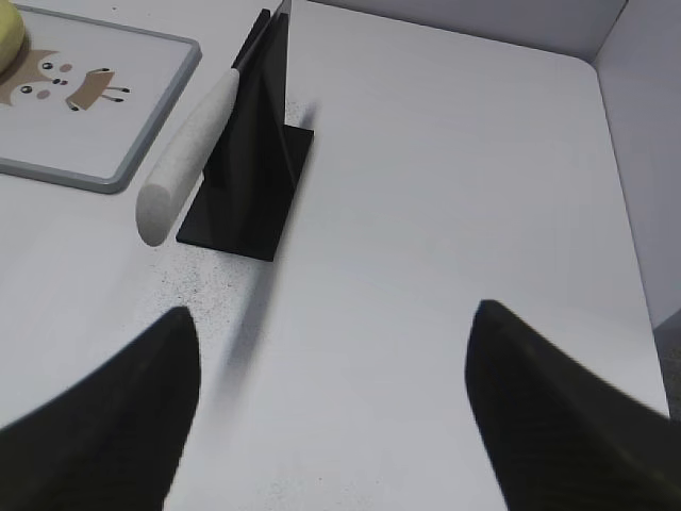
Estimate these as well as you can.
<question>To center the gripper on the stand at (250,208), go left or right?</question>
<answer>Left, that's it.</answer>
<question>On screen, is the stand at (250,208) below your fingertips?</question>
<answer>No.</answer>
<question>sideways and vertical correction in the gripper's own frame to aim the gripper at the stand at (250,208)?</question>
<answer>Shift 0.066 metres left and 0.084 metres down.</answer>
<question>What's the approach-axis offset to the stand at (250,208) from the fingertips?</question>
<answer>0.302 metres forward.</answer>
